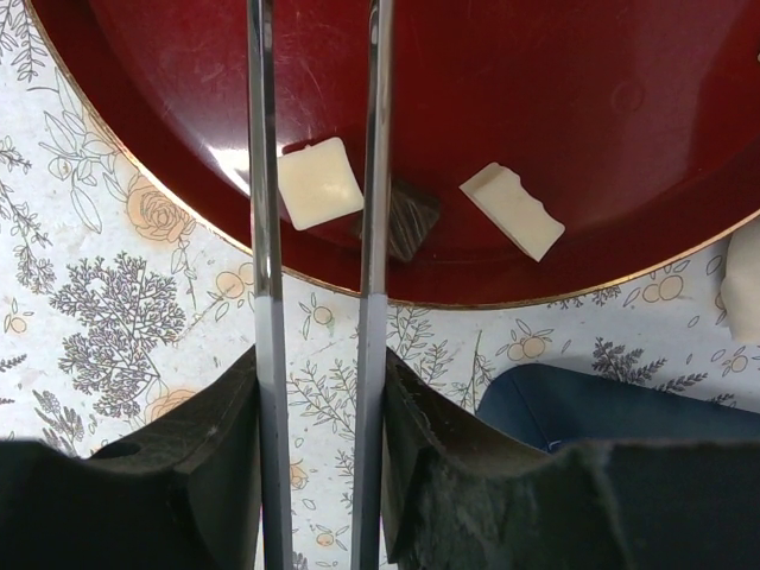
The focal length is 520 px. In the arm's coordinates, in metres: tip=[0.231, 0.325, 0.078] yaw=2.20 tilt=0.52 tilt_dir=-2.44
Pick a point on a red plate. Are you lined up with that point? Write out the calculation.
Red plate: pixel (614, 95)
Spot straight below the gripper: (328, 297)
Gap right in the picture ≈ 0.101 m
Gap up in the picture ≈ 0.070 m
Picture right, in the arm's axes = (cos(yaw), sin(yaw)) = (cos(2.20), sin(2.20)) = (-0.589, 0.808)
Picture up, in the arm's axes = (-sin(yaw), cos(yaw)) = (-0.808, -0.589)
Move = gap right × picture right + gap up × picture up = 0.101 × (-0.589, 0.808) + 0.070 × (-0.808, -0.589) = (-0.116, 0.040) m
Target = tip + move = (0.231, 0.325) + (-0.116, 0.040) = (0.115, 0.365) m
Distance to move = √((-0.116)² + 0.040²) = 0.123 m
Lined up (within 0.02 m)? 0.123 ≥ 0.02, so no
